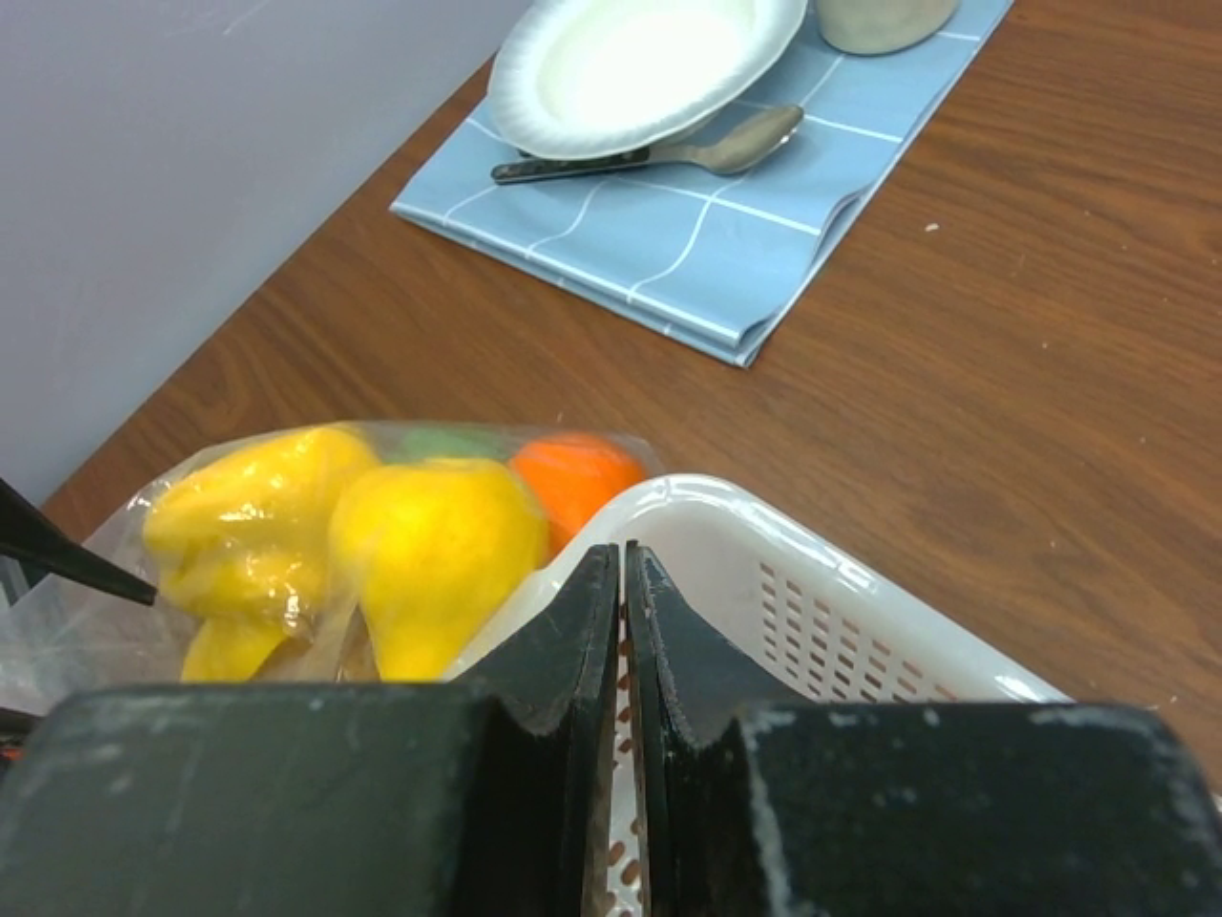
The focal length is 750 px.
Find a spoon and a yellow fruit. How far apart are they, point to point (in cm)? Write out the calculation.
Spoon: pixel (760, 134), depth ≈ 41.5 cm
Yellow fruit: pixel (434, 539), depth ≈ 24.6 cm
Difference in the image plane ≈ 25.0 cm
Depth difference = 41.5 - 24.6 = 16.9 cm
Distance = sqrt(difference in the image plane^2 + depth difference^2) = sqrt(25.0^2 + 16.9^2) = 30.2 cm
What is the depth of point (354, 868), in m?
0.029
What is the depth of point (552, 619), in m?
0.102
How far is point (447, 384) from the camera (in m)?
0.448
